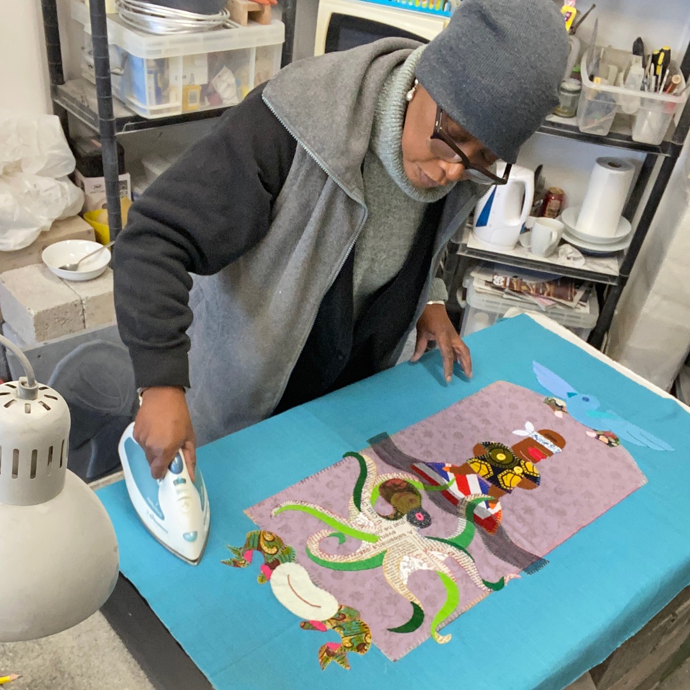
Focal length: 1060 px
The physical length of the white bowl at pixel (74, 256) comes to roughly 0.2 m.
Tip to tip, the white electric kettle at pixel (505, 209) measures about 0.2 m.
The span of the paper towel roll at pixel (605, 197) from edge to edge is 0.1 m.
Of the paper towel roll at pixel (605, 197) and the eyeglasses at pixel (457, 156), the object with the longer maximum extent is the paper towel roll.
